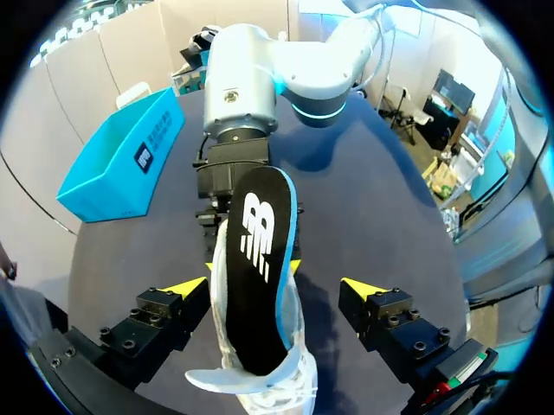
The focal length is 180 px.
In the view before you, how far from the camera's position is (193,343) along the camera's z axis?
0.202 metres

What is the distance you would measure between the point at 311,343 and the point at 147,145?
0.486m

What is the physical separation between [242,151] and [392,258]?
0.278 meters

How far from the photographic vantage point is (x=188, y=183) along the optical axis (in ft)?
1.164

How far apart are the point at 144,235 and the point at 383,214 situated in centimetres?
46.4

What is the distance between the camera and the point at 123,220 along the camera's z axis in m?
0.318

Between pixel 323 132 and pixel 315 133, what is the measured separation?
2.1 cm

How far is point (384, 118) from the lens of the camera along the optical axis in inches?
66.46

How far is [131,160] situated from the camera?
0.268 metres

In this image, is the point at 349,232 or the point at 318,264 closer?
the point at 318,264

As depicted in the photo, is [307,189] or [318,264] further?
[307,189]

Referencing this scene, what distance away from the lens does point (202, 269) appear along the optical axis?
26.4 cm

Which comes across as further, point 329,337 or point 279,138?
point 279,138

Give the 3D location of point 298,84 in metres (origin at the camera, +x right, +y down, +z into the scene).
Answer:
(0.028, -0.160, 0.188)

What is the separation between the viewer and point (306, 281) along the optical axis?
24.9 centimetres

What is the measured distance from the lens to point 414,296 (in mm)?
215

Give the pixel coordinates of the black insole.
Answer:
(255, 295)

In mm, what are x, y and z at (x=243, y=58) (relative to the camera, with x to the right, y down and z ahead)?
(-39, -190, 165)
